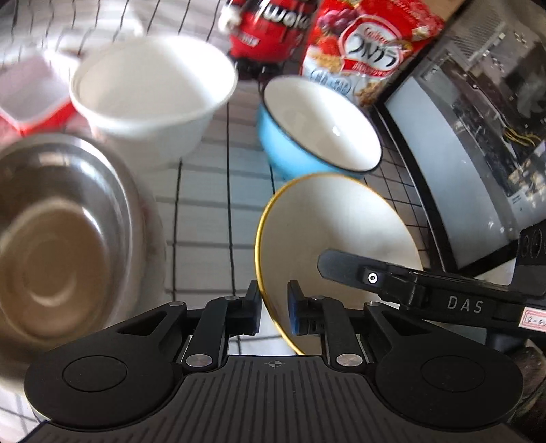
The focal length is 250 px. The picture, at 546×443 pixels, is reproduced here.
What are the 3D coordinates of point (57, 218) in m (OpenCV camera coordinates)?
(-0.172, -0.004, 0.149)

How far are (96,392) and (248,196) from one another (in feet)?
0.709

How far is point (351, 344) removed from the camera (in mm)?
65

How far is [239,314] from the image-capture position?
95 millimetres

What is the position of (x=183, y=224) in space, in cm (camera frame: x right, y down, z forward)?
(-7.6, 0.1, 20.5)

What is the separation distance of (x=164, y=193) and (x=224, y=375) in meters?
0.188

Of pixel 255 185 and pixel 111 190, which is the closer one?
pixel 111 190

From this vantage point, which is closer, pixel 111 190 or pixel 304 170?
pixel 111 190

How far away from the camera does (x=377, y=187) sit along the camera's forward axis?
33.9cm

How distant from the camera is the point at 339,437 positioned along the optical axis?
35 mm

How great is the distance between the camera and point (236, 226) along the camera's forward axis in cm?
22.4

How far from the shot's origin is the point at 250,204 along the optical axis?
0.789 feet

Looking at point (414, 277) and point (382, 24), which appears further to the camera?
point (382, 24)

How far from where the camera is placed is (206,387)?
5.0 cm

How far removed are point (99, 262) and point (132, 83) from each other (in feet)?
0.610

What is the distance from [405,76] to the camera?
35.4cm

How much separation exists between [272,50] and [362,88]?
145 mm

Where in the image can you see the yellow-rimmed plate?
(327,232)
